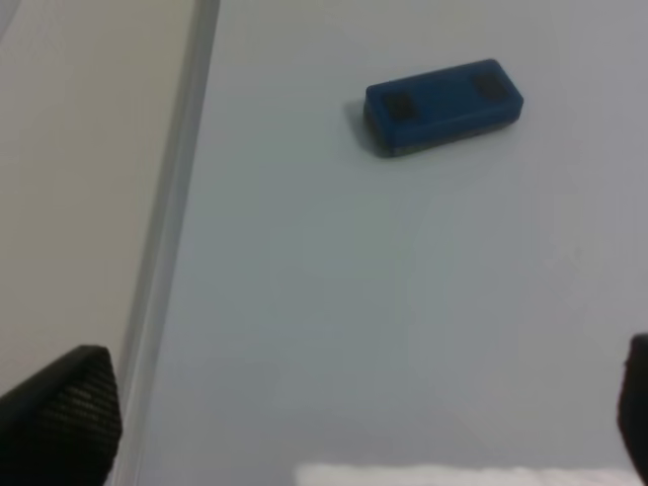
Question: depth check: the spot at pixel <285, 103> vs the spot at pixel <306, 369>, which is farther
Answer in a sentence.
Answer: In this photo, of the spot at pixel <285, 103> and the spot at pixel <306, 369>, the more distant one is the spot at pixel <285, 103>.

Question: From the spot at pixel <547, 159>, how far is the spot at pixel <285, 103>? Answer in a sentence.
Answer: The spot at pixel <285, 103> lies at a distance from the spot at pixel <547, 159> of about 0.205 meters.

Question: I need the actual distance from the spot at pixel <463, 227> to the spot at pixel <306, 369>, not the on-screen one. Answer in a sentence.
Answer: The Euclidean distance from the spot at pixel <463, 227> to the spot at pixel <306, 369> measures 0.151 meters.

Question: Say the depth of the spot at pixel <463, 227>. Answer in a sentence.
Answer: Seen from the camera, the spot at pixel <463, 227> lies at a depth of 0.433 meters.

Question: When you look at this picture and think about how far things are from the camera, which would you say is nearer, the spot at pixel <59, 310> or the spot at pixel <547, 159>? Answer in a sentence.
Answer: Measured from the camera, the closer of the spot at pixel <59, 310> and the spot at pixel <547, 159> is the spot at pixel <59, 310>.

